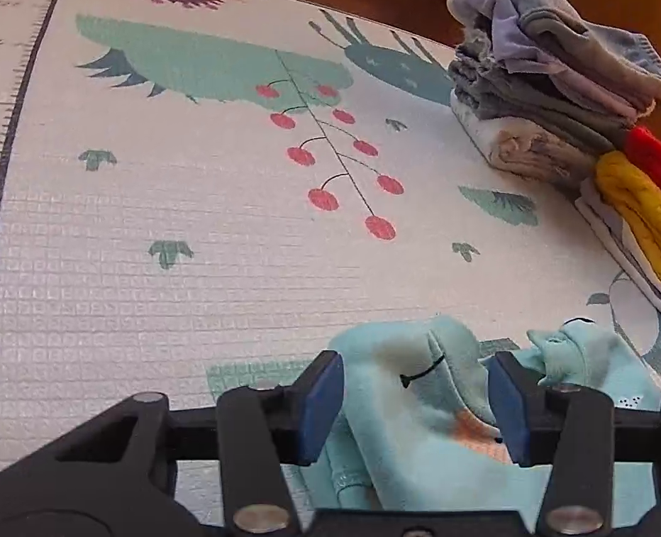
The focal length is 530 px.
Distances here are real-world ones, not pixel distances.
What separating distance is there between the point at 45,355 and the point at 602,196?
549 millimetres

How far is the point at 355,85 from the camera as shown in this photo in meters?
0.570

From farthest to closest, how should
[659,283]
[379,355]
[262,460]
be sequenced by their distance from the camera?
[659,283], [379,355], [262,460]

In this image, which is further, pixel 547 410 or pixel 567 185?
pixel 567 185

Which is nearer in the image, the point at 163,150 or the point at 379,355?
the point at 379,355

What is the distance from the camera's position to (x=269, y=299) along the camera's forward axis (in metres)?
0.289

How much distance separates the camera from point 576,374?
249 mm

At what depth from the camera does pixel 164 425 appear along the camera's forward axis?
0.091m

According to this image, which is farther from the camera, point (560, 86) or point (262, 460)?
point (560, 86)

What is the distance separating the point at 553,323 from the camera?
0.375 meters

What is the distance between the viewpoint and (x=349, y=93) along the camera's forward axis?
544 millimetres

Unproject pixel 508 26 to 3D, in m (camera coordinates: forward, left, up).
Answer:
(0.467, -0.172, 0.242)

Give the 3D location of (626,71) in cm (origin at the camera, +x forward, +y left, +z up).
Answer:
(49.1, -32.4, 22.0)

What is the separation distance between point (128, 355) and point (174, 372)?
2.3cm

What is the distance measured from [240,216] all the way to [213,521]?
0.194 m

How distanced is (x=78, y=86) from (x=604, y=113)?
554mm

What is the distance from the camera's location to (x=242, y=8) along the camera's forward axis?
630 mm

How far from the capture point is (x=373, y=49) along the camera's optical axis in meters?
0.704

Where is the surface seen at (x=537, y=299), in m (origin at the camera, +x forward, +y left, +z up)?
(0.391, -0.161, -0.025)

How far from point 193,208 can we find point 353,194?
0.437 ft

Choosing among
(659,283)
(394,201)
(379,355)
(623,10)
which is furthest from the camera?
(623,10)

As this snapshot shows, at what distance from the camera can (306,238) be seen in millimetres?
340

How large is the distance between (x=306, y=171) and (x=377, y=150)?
101 millimetres
